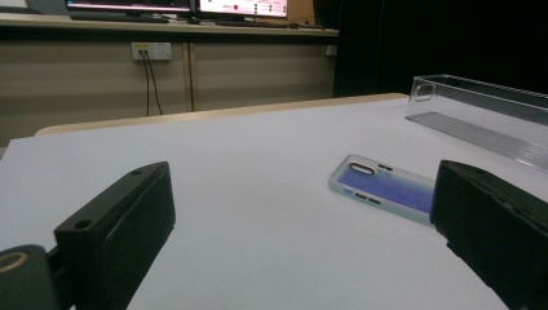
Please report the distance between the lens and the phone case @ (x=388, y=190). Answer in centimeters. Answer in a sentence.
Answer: That's 27.6 cm.
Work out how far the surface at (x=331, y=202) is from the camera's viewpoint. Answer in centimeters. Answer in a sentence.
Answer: It's 25.8 cm away.
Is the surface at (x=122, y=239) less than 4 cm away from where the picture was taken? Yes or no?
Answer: no
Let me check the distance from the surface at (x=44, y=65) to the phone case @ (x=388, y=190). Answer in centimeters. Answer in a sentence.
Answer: The distance is about 137.7 cm.
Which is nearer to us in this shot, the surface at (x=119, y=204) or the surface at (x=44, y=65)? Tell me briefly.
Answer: the surface at (x=119, y=204)
